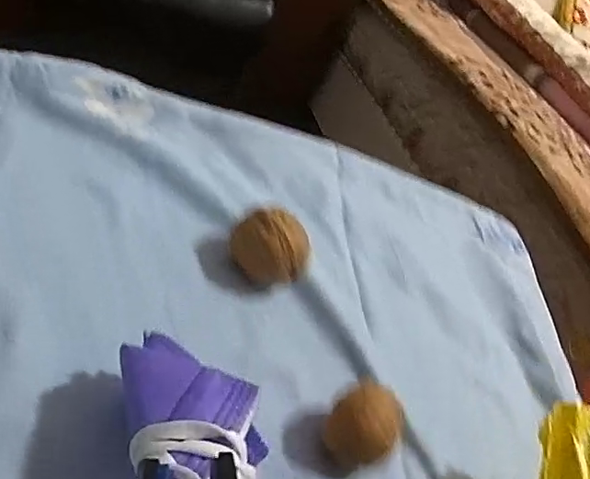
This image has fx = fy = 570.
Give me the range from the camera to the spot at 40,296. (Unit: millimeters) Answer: Approx. 202 millimeters
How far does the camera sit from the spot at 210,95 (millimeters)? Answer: Approx. 1335 millimeters
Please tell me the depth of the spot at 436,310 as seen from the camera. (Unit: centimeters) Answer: Approx. 32.6 centimeters
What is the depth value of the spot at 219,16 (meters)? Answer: Approx. 1.189 meters
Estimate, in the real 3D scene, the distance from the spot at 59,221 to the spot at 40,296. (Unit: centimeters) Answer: Approx. 4.6 centimeters
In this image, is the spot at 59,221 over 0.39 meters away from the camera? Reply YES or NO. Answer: NO
